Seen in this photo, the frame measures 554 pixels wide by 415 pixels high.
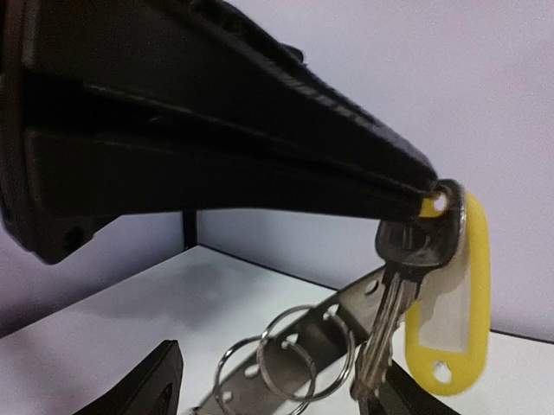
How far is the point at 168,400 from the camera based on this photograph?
0.259 feet

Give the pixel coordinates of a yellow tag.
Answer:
(459, 320)

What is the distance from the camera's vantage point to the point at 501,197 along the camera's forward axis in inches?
17.62

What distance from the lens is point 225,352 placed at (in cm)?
41.9

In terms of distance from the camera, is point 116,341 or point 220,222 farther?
point 220,222

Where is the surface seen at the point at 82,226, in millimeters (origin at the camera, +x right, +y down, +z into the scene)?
(-52, 5, 71)

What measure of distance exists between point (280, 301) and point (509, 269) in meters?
0.483

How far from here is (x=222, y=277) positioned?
634mm

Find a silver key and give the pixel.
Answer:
(390, 320)

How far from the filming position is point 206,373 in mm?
373

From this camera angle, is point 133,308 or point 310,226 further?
point 310,226

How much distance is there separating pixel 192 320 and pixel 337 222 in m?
0.353

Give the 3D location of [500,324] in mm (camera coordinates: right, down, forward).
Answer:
(506, 256, 476)

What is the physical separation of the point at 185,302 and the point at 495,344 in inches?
23.65

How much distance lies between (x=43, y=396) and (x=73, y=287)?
0.291 metres

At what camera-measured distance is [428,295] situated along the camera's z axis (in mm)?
67

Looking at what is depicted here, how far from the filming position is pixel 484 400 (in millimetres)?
288

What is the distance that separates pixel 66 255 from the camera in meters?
0.069

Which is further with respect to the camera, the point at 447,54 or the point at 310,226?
the point at 310,226
